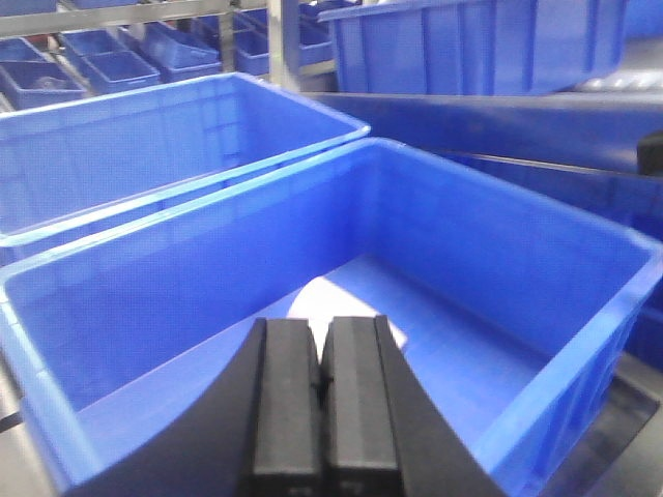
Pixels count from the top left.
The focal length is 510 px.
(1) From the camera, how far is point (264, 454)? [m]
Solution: 0.079
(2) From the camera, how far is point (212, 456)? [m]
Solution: 0.071
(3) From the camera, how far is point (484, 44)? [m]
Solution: 0.718
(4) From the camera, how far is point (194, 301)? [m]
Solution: 0.488
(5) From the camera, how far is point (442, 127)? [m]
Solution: 0.634
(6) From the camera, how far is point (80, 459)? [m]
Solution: 0.249
